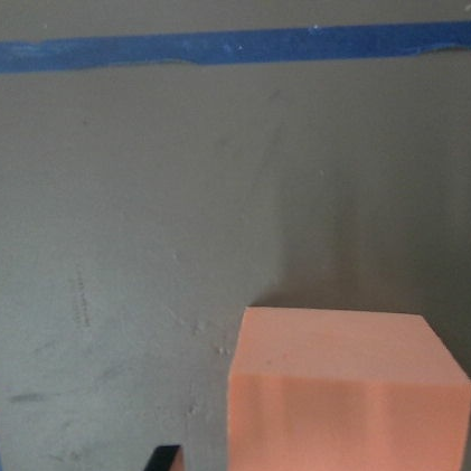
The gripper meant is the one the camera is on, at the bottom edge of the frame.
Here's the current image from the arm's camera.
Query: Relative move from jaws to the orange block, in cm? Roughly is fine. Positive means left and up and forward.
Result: 0, 3, -3
